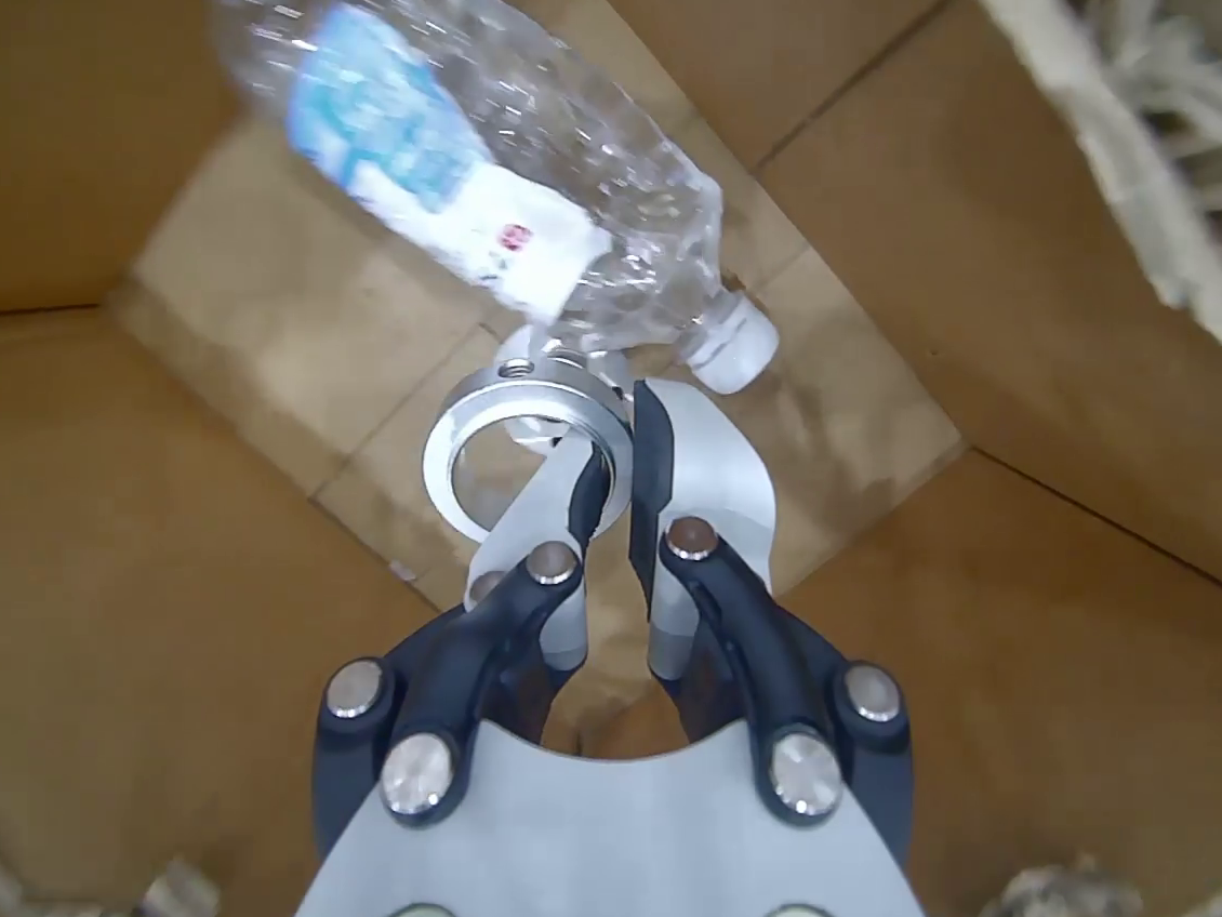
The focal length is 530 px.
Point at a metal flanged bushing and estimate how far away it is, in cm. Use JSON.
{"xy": [552, 387], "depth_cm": 13.3}
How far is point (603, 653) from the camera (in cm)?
24.2
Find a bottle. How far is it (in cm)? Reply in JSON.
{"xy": [465, 125], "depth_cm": 14.0}
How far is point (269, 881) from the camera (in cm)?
12.8
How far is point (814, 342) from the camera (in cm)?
20.5
